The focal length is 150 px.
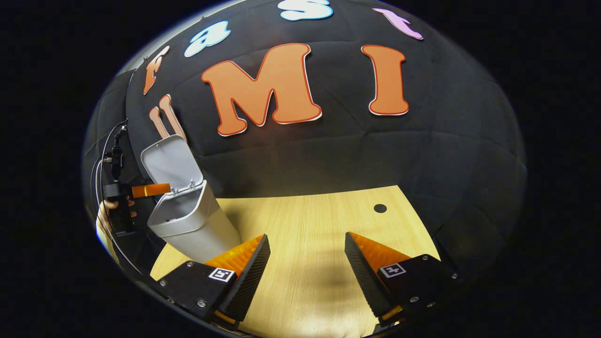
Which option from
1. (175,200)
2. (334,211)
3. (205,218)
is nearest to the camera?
(205,218)

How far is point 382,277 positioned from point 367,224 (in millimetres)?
543

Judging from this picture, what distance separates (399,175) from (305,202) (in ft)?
1.652

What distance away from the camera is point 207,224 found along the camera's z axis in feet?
1.130

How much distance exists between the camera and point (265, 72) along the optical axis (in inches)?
14.88

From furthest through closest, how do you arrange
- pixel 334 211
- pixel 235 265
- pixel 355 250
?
pixel 334 211, pixel 355 250, pixel 235 265

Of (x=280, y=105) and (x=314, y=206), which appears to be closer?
(x=280, y=105)

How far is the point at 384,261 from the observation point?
0.262 ft

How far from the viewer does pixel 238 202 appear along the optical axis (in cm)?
81.3

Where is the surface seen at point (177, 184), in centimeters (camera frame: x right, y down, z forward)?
(-43.9, 4.3, 40.7)

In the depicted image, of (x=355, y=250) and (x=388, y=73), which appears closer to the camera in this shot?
(x=355, y=250)

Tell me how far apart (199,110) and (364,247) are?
2.176ft

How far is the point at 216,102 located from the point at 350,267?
78.7 cm

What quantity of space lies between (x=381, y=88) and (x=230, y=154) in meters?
0.654

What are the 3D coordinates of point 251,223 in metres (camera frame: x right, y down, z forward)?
(-0.228, 0.261, 0.647)

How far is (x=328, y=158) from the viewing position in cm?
60.3

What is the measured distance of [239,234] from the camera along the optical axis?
580 mm

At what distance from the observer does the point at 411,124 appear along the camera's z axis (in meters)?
0.472

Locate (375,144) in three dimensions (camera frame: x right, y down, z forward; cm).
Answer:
(30.2, -13.6, 55.0)

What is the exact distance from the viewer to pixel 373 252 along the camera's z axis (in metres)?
0.097

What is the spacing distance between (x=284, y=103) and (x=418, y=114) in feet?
1.779

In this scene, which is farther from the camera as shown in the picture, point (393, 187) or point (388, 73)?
point (393, 187)

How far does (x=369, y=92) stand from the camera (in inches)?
16.31
